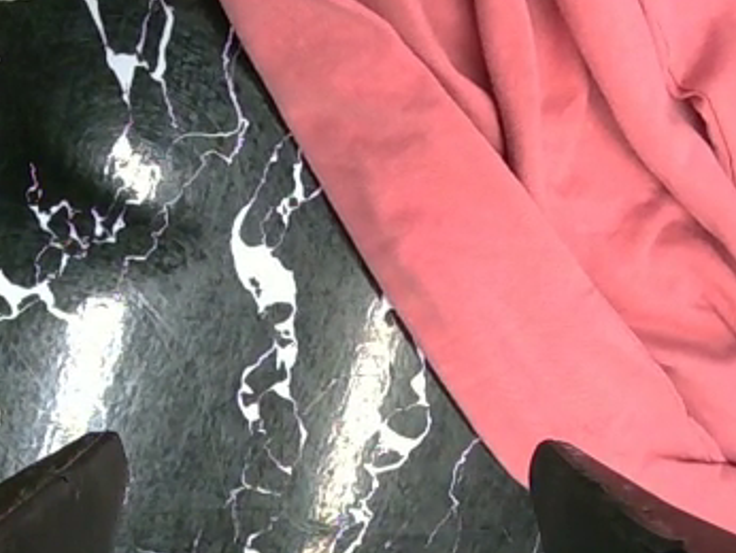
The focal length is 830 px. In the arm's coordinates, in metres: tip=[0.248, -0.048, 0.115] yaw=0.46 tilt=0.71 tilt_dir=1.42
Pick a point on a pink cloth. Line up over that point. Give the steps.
Pink cloth: at (594, 77)
Where the gripper would land: (168, 317)
Error right in the image ≈ 0.140 m
Error up in the image ≈ 0.069 m
Image right, in the arm's axes = (cos(yaw), sin(yaw)) = (cos(0.46), sin(0.46)) = (0.896, 0.444)
Image up, in the arm's axes = (-sin(yaw), cos(yaw)) = (-0.444, 0.896)
Move = error right × image right + error up × image up = 0.140 × (0.896, 0.444) + 0.069 × (-0.444, 0.896) = (0.095, 0.124) m
New position = tip + move = (0.248, -0.048) + (0.095, 0.124) = (0.343, 0.076) m
Length of the move = √(0.095² + 0.124²) = 0.156 m
Already lined up (within 0.02 m)? 0.156 ≥ 0.02, so no
